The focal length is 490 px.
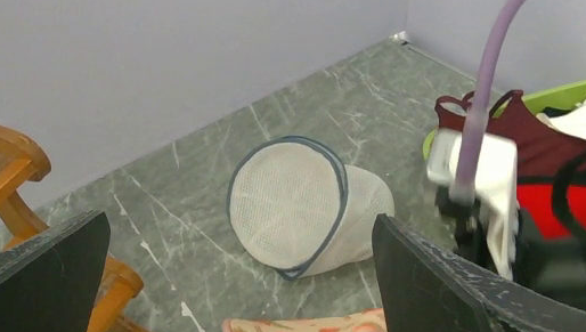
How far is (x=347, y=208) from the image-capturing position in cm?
55.5

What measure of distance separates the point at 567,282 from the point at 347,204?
0.293 m

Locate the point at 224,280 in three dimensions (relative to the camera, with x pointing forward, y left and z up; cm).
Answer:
(60.1, 8.6, -14.0)

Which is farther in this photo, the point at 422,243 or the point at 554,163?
the point at 554,163

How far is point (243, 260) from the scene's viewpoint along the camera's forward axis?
62.0 centimetres

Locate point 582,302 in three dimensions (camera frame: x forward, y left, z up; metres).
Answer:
(0.271, -0.153, -0.073)

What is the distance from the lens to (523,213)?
0.307 meters

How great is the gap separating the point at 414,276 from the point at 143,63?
656mm

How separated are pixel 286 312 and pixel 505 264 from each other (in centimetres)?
33.8

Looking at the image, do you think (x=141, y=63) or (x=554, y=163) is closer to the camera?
(x=554, y=163)

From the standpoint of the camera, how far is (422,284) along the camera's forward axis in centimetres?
10.6

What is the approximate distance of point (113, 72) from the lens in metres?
0.675

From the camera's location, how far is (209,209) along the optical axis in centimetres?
68.4

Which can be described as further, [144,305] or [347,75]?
[347,75]

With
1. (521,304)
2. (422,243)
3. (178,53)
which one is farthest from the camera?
(178,53)

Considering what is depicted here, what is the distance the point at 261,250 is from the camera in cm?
61.2

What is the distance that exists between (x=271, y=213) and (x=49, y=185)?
0.343m

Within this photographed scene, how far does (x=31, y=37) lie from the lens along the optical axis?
586 mm

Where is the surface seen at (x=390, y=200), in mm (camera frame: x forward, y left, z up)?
(623, -120, -43)

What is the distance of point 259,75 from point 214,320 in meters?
0.432

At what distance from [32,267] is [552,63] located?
857mm

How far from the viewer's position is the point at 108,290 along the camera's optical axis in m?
0.413

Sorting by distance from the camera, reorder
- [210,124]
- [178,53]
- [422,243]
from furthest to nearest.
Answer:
[210,124], [178,53], [422,243]
